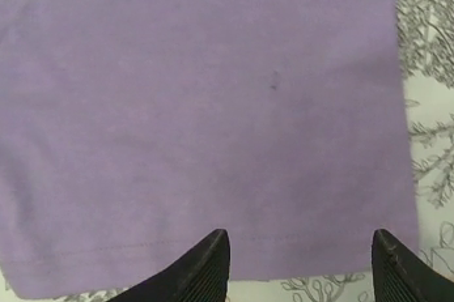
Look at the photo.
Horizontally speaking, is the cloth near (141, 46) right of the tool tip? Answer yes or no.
no
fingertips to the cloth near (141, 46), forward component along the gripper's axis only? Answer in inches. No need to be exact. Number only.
3
